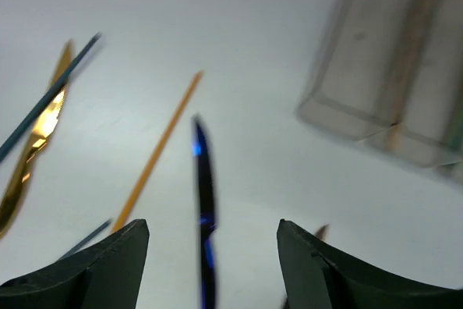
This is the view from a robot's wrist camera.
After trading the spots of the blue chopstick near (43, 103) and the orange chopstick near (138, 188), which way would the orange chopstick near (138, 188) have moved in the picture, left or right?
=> Left
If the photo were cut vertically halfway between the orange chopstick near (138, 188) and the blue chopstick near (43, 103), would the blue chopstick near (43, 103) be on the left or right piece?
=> Left
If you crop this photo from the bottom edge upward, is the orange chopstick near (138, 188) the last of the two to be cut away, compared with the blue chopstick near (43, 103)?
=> No
